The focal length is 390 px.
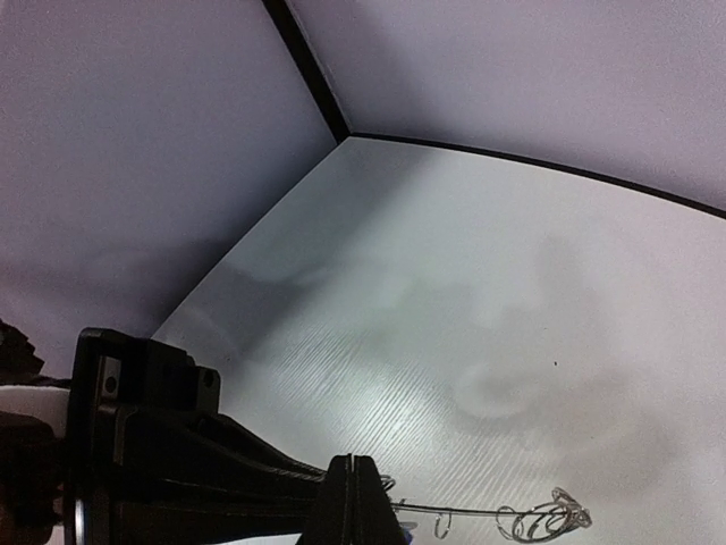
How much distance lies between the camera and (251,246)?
697 millimetres

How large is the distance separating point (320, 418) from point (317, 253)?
271 millimetres

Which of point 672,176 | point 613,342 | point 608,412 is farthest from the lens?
point 672,176

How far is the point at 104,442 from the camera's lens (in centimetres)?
10.1

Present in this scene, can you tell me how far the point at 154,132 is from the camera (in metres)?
0.583

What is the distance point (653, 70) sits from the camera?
0.318 meters

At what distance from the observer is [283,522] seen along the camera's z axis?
102 millimetres

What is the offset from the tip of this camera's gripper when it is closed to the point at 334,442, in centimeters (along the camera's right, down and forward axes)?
(-2.1, 13.1, 30.1)

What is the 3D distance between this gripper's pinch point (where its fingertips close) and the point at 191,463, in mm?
51

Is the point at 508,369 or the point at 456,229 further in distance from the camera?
the point at 456,229

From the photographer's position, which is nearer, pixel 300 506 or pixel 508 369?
pixel 300 506

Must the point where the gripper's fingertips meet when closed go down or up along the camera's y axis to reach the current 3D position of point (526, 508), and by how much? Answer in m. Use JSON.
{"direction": "down", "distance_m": 0.155}

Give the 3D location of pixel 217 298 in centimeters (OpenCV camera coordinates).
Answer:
(-23.3, 4.2, 63.8)

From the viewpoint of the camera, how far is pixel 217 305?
24.56 inches

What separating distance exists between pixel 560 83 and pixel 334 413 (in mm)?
513

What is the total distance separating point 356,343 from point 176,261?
0.421 metres

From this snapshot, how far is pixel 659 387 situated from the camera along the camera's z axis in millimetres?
285

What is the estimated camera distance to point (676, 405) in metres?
0.265

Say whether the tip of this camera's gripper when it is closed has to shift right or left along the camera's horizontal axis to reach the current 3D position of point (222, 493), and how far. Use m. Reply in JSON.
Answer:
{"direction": "left", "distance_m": 0.040}

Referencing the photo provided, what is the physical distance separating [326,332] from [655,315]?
0.400 meters

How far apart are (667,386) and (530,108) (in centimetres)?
42.0

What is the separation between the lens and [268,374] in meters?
0.490

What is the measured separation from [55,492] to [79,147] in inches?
23.16

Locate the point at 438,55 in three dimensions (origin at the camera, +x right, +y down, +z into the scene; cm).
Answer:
(13.5, -34.5, 53.9)

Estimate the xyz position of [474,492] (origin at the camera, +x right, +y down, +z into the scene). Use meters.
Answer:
(0.112, 0.200, 0.306)

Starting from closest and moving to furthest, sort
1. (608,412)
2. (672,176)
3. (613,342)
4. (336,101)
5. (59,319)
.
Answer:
(608,412)
(613,342)
(672,176)
(59,319)
(336,101)

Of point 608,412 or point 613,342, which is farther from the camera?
point 613,342
